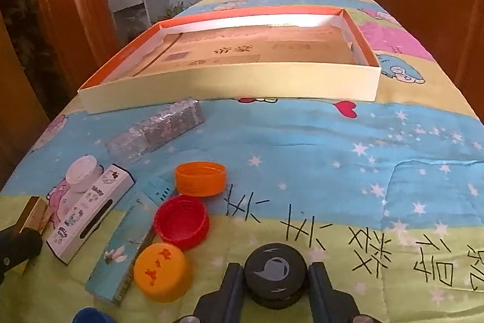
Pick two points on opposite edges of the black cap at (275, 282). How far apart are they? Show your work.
Actual size ≈ 3.0 cm
Endpoints: (275, 243), (275, 308)
Size in pixels = 308 − 243 = 65 px
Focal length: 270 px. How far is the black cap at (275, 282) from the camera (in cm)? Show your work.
Depth = focal length × actual size / size in pixels = 270 × 3.0 / 65 = 12.5 cm
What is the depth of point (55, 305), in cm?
11.6
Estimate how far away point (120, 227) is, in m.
0.138
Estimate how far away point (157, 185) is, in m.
0.156
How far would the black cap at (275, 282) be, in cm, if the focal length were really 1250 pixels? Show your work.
Depth = focal length × actual size / size in pixels = 1250 × 3.0 / 65 = 57.7 cm
